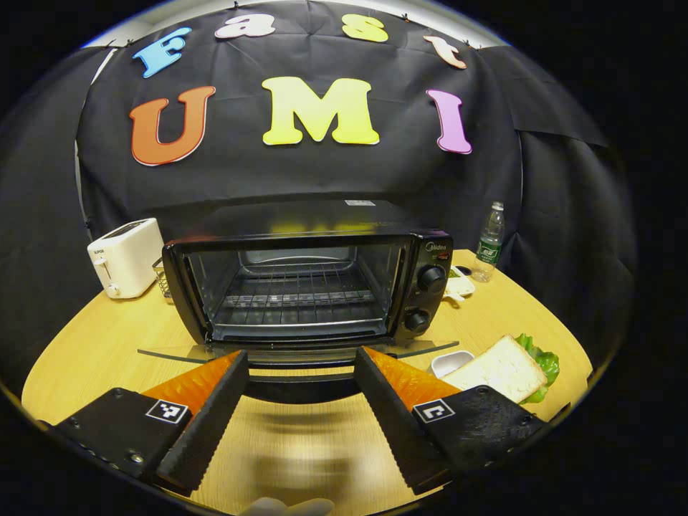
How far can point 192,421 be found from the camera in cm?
5.2

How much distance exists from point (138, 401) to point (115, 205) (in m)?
0.794

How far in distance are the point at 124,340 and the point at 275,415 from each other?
0.306m

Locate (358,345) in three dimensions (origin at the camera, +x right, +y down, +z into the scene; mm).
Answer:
(23, 129, 281)

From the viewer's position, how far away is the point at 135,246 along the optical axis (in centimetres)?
34.0

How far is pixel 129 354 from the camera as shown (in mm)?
207

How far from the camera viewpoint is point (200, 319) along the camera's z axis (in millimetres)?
244

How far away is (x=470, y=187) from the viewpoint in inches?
26.77

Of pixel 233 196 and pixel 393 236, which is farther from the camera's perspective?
pixel 233 196

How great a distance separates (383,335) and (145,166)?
2.516 feet

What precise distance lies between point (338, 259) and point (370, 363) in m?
0.323

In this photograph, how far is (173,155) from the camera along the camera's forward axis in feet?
1.472

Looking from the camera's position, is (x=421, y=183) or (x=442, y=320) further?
(x=421, y=183)

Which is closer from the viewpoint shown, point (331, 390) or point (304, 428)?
point (331, 390)

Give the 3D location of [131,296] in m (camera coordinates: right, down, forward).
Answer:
(-0.447, 0.093, 0.323)

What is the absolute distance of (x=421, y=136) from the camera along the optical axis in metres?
0.588

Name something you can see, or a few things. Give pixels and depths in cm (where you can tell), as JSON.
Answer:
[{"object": "wooden table", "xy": [92, 351]}, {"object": "white toaster", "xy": [125, 256], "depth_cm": 29.9}, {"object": "black electric oven", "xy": [307, 287]}, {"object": "sandwich", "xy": [504, 369]}, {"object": "water bottle", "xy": [489, 241]}, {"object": "small white dish", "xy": [449, 362], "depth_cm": 24.6}]

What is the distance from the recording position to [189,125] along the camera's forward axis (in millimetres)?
429
